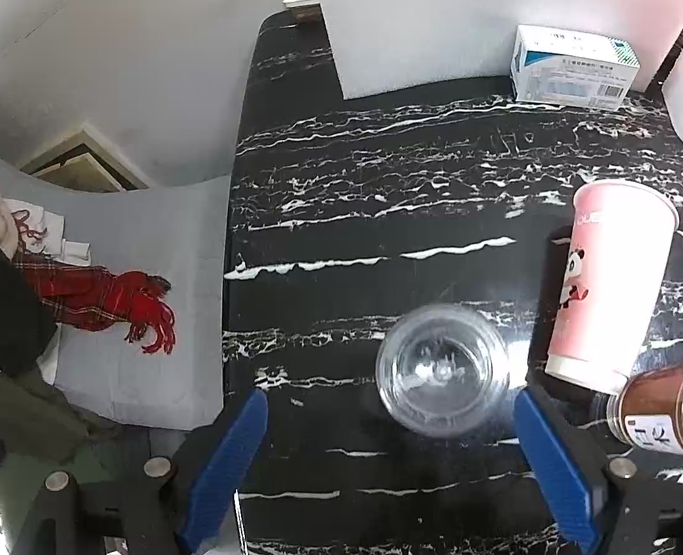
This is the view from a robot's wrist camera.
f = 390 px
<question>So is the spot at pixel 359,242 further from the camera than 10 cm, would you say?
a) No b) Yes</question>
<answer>b)</answer>
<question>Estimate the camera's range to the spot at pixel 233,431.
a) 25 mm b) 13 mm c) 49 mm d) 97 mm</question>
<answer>d)</answer>
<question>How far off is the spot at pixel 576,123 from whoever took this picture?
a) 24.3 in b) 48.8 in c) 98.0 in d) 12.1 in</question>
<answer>d)</answer>
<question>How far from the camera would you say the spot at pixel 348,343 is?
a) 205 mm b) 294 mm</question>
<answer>b)</answer>
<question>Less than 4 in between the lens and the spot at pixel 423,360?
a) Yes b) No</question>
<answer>b)</answer>
